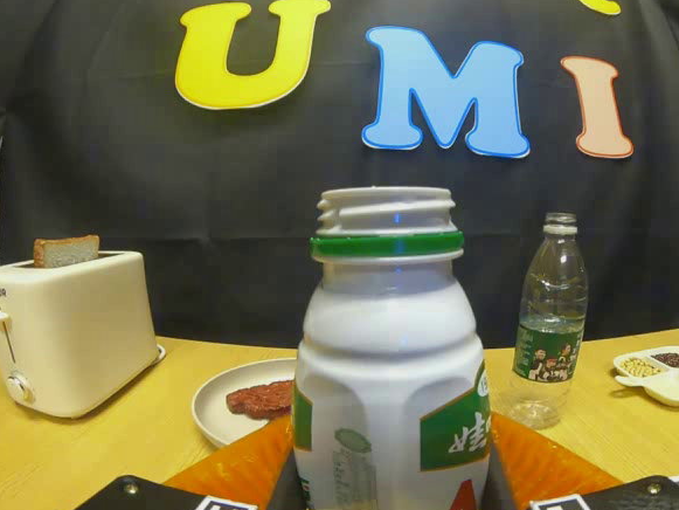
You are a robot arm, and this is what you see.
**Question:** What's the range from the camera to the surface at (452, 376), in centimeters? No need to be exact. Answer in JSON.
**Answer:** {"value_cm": 8}

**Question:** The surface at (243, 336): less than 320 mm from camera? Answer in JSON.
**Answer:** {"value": false}

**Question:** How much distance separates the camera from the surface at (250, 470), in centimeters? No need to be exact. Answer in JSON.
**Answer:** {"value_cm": 9}

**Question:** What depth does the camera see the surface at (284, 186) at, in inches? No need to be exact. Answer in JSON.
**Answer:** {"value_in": 25}

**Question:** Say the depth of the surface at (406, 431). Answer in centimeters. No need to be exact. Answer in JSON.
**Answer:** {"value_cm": 8}

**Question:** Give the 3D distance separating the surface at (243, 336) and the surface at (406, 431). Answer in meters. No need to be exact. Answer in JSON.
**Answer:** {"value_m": 0.60}

